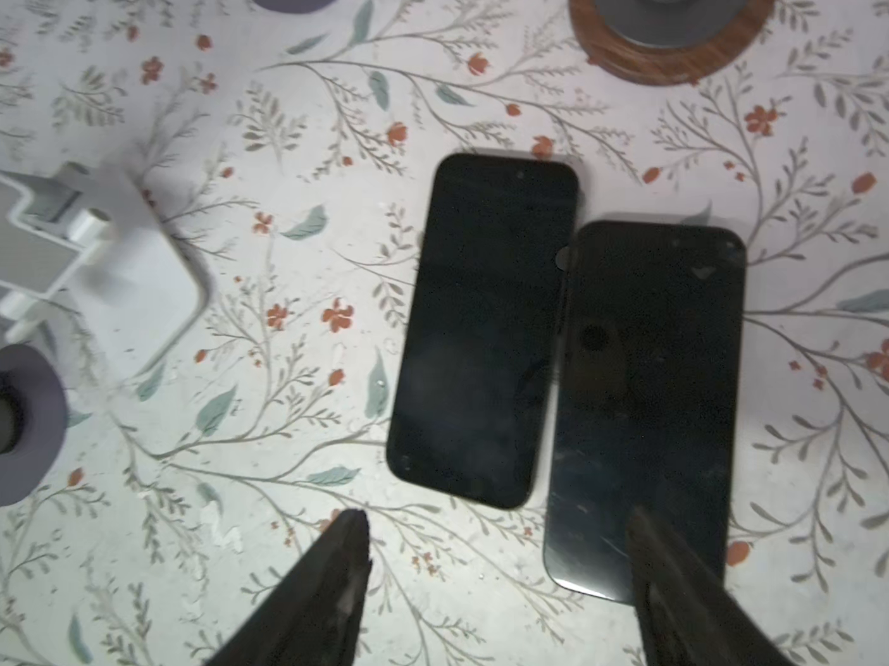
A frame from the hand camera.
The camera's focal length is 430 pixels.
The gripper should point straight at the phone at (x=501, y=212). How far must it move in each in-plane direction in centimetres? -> 0.3 right, 2.9 up
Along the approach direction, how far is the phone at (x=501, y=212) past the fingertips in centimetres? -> 13.0
